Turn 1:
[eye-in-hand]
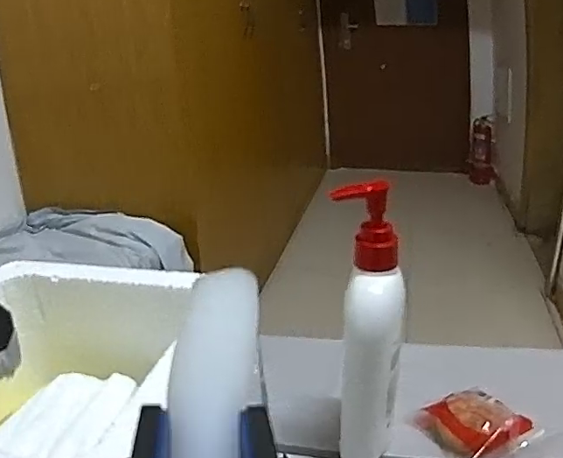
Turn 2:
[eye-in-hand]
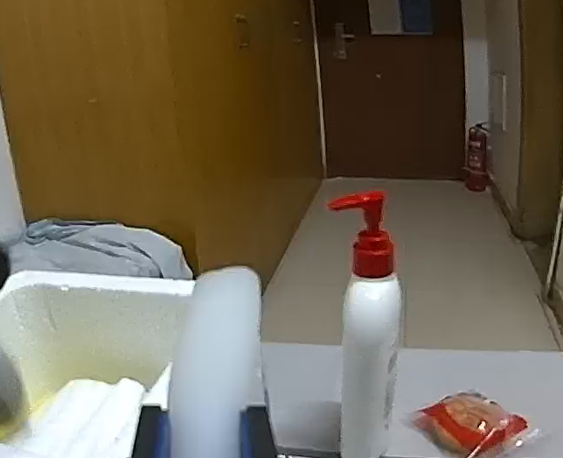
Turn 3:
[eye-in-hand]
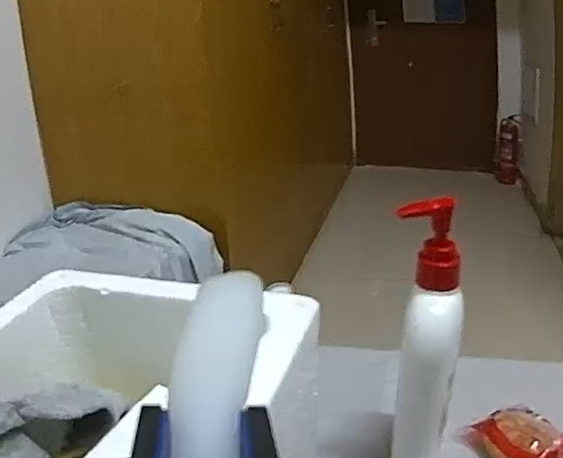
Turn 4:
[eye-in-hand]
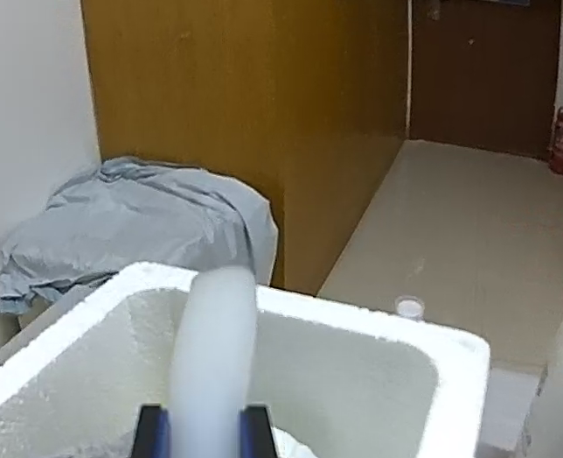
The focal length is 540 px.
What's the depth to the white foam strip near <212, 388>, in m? It's roughly 0.12 meters from the lens.
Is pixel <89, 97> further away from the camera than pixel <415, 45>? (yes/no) no
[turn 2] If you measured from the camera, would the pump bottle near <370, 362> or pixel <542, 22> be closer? The pump bottle near <370, 362>.
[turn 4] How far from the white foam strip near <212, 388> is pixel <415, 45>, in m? approx 3.71 meters
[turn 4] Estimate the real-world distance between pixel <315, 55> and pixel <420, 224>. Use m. About 1.19 meters, straight-line.
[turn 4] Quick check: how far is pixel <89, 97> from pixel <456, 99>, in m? 2.75 meters or so.
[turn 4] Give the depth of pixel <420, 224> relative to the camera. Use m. That's 2.48 meters.
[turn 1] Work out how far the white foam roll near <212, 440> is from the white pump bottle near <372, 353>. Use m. It comes to 0.22 meters.
